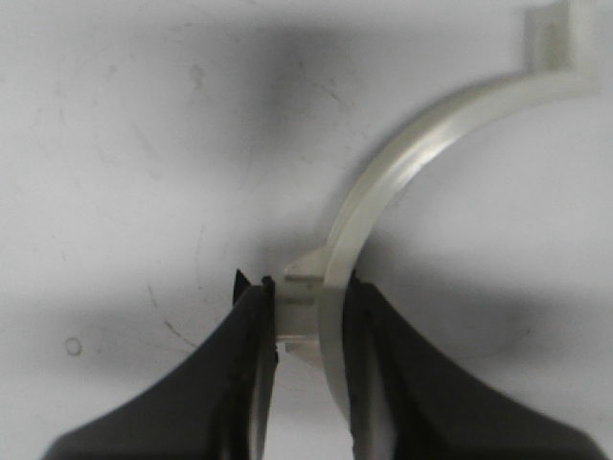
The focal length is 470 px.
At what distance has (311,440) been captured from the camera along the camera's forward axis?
14.5 cm

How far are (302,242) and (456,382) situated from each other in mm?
66

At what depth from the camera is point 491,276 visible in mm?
136

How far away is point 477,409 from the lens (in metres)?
0.066

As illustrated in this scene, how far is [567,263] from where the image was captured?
0.136 meters

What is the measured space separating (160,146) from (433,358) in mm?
88

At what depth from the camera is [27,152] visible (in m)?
0.127

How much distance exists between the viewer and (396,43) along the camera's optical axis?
124mm

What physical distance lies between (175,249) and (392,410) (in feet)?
0.260

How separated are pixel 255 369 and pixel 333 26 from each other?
8.6 cm

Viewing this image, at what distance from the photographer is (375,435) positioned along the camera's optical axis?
0.284 feet

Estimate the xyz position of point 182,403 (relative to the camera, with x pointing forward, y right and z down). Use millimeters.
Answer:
(68, -18, 28)

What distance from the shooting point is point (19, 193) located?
0.128m

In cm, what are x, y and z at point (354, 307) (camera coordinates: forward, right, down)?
(11.3, 1.1, 2.4)

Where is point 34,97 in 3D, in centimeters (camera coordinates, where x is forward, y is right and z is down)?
(12.4, -7.2, -2.9)

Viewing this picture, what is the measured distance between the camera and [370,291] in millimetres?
112

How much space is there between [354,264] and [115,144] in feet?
0.237

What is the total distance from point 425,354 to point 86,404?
10.8 cm
